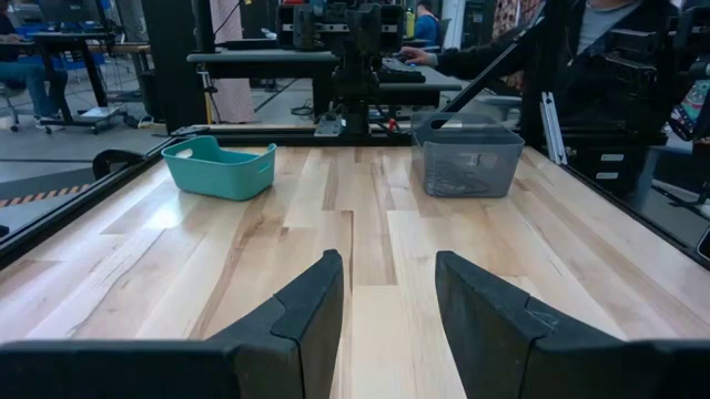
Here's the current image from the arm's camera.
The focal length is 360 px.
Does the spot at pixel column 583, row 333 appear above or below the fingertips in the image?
Below

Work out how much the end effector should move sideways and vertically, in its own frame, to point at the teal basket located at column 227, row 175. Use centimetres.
Left: 18.6 centimeters, down: 7.4 centimeters

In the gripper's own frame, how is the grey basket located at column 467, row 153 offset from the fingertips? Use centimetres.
Right: 13.5 centimeters, down: 4.6 centimeters, forward: 37.9 centimeters

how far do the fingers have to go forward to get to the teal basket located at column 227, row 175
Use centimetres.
36.8 centimeters

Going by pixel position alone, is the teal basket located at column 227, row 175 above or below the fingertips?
Above

